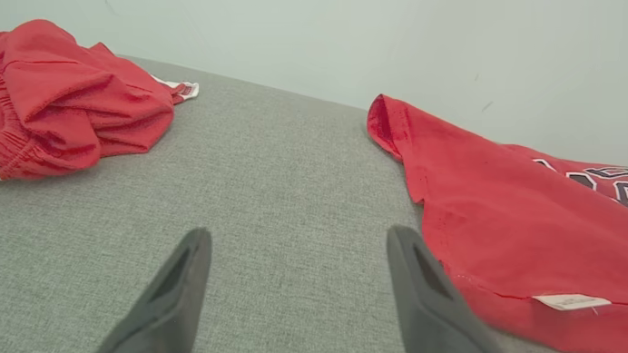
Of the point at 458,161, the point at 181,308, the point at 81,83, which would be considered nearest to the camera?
the point at 181,308

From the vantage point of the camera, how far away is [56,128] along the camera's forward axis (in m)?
0.25

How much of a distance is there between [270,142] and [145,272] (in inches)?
6.66

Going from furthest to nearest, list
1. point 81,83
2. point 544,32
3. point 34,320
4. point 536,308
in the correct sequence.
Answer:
point 544,32, point 81,83, point 536,308, point 34,320

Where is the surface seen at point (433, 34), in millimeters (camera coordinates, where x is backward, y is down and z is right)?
(-644, -199, 166)

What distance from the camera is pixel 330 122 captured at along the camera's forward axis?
43.1cm

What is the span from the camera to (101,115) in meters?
0.29

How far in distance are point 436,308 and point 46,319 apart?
0.620 feet

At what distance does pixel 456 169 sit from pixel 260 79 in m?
0.40

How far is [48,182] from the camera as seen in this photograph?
260mm

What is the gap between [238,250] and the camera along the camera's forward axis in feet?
0.81

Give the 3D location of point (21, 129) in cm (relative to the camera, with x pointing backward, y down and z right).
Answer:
(-24.8, -2.8, -17.1)

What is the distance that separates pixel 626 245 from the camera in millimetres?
289

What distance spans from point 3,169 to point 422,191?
27.2 centimetres

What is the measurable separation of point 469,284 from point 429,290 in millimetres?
173

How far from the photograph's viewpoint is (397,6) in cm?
63.1

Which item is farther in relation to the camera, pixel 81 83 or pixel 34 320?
pixel 81 83

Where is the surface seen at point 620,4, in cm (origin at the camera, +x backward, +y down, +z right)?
(-61.8, -23.1, 41.1)

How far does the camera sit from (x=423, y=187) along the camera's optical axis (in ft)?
1.10

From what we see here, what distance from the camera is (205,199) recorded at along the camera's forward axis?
0.909ft

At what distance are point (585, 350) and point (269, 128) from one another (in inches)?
10.93

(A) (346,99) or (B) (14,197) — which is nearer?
(B) (14,197)

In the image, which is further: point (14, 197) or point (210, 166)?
point (210, 166)
